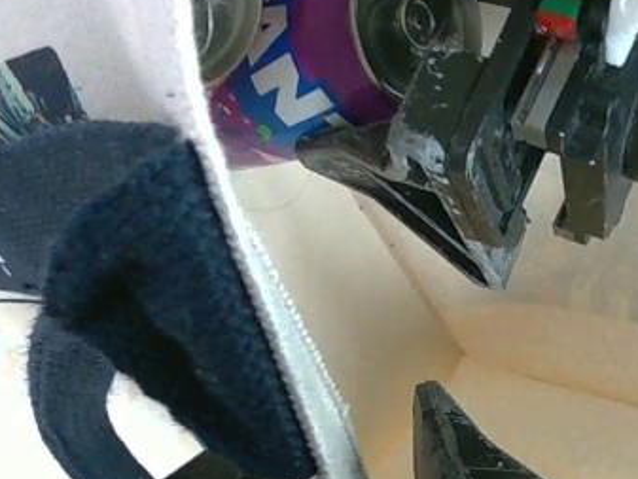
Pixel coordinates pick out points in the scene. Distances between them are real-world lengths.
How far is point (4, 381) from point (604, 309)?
0.775 feet

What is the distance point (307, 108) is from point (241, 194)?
0.122m

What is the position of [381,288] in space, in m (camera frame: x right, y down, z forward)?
(0.032, 0.026, 0.379)

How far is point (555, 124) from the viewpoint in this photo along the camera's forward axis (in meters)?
0.125

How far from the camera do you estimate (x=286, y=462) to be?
77 millimetres

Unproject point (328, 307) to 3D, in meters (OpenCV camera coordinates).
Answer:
(0.005, 0.034, 0.362)

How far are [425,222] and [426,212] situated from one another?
0.011 meters

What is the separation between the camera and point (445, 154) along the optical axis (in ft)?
0.398

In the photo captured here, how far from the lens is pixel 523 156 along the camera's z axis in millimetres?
148

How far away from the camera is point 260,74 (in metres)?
0.216

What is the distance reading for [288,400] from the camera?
74 millimetres

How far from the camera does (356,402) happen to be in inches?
14.67

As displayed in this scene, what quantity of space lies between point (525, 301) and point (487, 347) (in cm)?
4.9

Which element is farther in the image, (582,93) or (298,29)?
(298,29)

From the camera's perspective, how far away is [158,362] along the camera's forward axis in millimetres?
73

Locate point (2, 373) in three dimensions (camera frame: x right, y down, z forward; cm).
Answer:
(-11.9, 5.1, 28.0)

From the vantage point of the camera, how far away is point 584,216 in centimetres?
17.0

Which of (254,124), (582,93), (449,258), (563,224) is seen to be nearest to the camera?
(582,93)

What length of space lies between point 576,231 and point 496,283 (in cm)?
2.3

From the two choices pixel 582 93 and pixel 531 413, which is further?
pixel 531 413

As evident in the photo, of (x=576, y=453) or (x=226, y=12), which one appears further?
(x=576, y=453)

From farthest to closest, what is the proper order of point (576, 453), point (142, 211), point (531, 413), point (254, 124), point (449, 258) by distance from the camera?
1. point (531, 413)
2. point (576, 453)
3. point (254, 124)
4. point (449, 258)
5. point (142, 211)

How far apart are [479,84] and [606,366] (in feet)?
0.732
